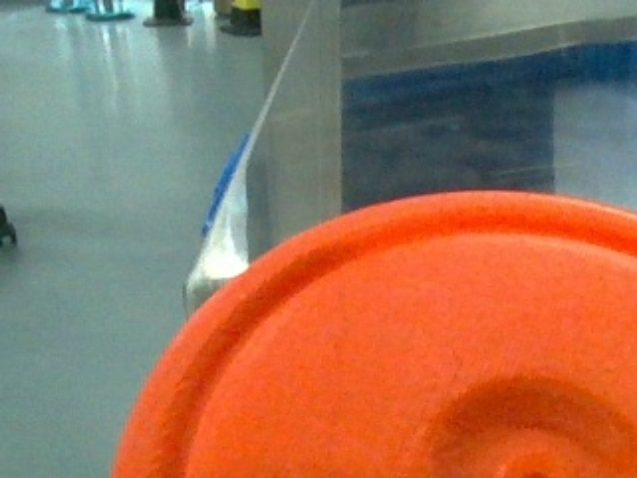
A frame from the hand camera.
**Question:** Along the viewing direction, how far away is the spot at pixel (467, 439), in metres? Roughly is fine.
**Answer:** 0.07 m.

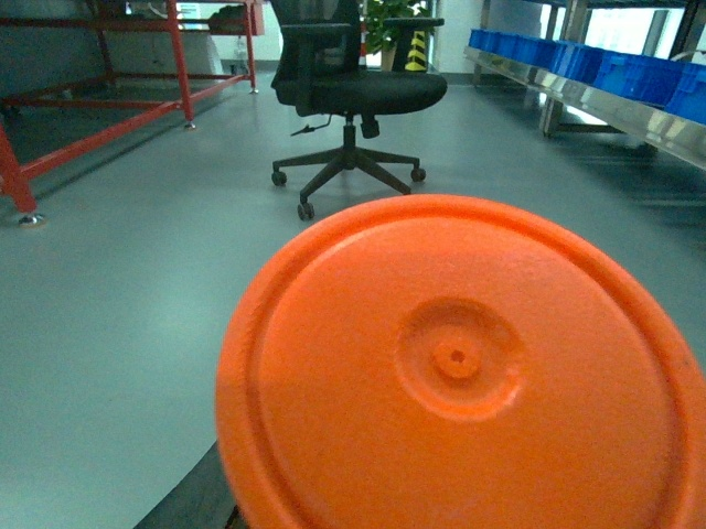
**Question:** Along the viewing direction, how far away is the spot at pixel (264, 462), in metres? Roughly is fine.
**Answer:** 0.07 m.

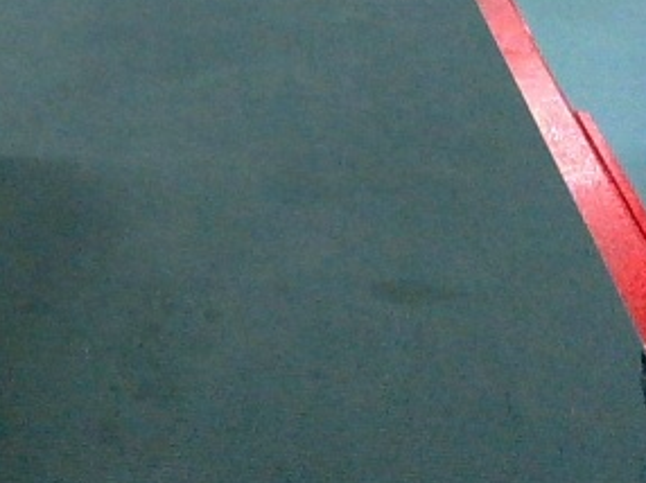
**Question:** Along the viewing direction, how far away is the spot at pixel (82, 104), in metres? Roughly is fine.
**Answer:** 0.58 m.

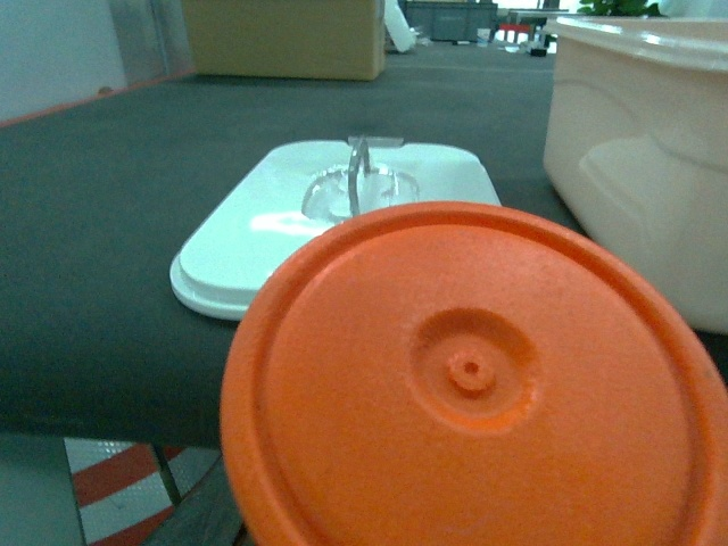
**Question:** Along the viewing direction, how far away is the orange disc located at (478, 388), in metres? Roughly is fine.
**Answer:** 0.07 m.

